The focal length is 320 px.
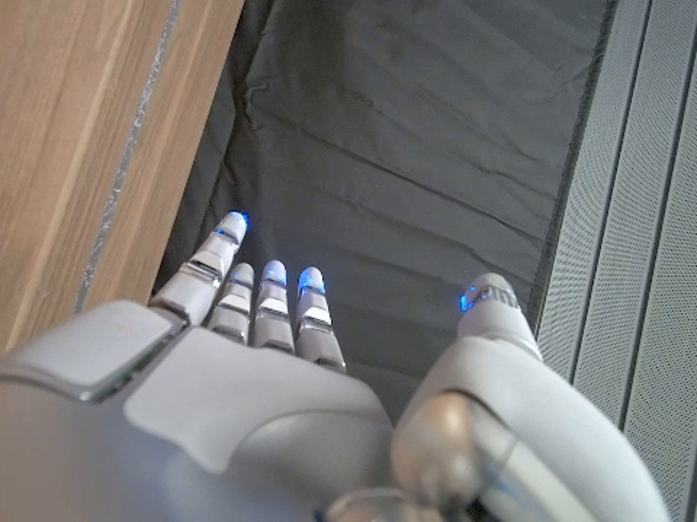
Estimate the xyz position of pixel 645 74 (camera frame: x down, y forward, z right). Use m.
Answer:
(-0.758, 1.631, 1.292)

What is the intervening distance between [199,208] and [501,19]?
2.634 feet

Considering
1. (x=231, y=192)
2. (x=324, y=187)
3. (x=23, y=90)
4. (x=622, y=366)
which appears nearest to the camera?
(x=23, y=90)

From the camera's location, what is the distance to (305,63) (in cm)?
65.4

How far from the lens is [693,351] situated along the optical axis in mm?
1164

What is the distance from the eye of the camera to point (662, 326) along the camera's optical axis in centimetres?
125.4

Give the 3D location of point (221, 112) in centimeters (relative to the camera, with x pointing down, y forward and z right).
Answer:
(-26.2, 59.8, -24.5)

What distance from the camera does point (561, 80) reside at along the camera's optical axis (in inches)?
34.58

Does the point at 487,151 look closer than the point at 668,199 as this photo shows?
Yes

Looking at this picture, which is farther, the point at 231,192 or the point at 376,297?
the point at 376,297

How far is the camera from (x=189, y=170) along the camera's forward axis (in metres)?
0.551

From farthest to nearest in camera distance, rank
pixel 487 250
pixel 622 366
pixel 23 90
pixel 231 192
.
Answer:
pixel 622 366 > pixel 487 250 > pixel 231 192 > pixel 23 90

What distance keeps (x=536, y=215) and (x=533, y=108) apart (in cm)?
23.9

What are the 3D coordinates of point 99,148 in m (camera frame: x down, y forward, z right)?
(-0.089, 0.254, -0.213)

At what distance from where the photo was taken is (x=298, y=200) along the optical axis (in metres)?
0.637

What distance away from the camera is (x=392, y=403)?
693 millimetres

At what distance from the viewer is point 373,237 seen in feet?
2.258

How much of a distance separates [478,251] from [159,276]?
2.208 ft

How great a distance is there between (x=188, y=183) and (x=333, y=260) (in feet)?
1.012

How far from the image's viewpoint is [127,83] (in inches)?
10.66

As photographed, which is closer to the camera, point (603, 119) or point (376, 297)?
point (376, 297)

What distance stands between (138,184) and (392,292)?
1.652 feet

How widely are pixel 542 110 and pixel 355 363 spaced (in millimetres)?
718
